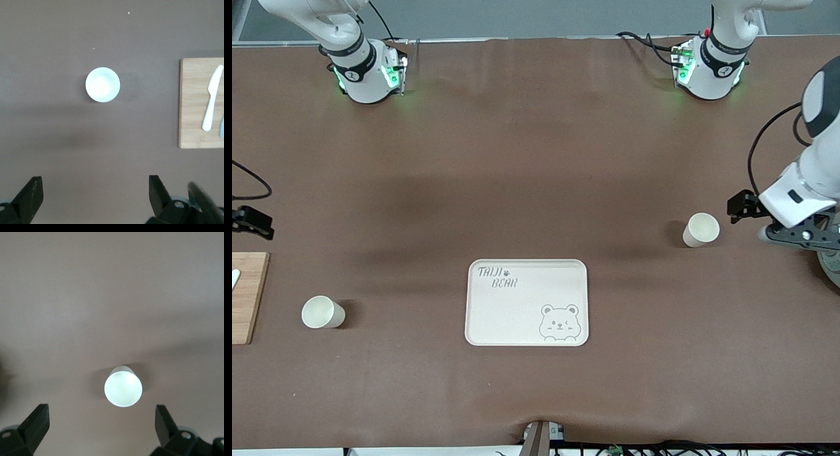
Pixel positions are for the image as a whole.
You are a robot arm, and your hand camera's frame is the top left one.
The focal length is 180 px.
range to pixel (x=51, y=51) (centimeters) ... 47
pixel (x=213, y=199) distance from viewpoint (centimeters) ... 52
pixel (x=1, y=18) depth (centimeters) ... 46
